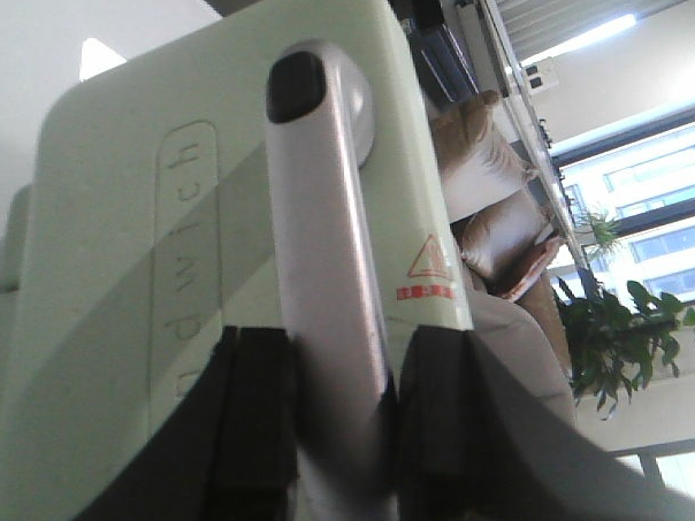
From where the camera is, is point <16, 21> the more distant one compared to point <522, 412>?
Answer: yep
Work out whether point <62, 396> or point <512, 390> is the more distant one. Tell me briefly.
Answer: Point <62, 396>, by depth.
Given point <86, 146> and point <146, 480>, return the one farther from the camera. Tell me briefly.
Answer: That would be point <86, 146>.
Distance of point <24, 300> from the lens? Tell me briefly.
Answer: 212 mm.
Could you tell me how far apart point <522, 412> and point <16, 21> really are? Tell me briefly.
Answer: Straight line: 407 mm.
